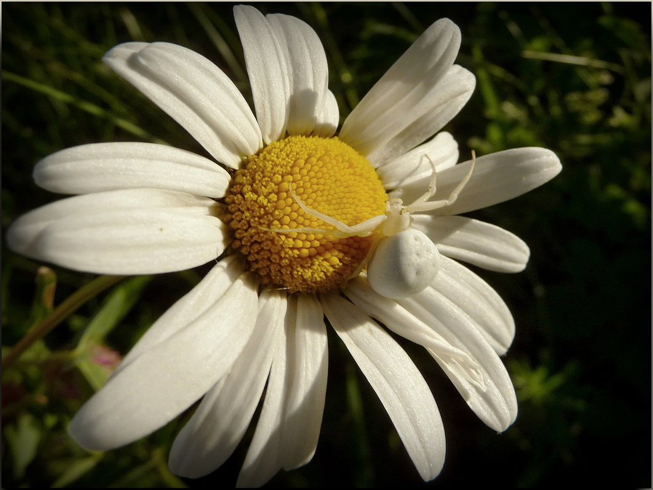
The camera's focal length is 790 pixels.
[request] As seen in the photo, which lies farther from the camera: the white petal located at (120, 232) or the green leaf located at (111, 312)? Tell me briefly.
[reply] The green leaf is the farther one.
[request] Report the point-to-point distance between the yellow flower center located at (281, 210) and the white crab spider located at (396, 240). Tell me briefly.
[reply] About 11 millimetres.
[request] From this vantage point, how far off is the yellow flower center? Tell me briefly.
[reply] Around 74 millimetres.
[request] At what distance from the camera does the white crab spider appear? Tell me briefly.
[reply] 74 millimetres, roughly.
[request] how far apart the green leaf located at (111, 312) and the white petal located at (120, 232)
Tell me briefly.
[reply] About 28 millimetres, straight-line.
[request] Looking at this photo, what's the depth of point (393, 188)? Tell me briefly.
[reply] Approximately 85 millimetres.
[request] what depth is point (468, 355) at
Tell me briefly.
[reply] 78 millimetres, roughly.
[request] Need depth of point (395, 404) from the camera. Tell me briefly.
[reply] Around 73 millimetres.
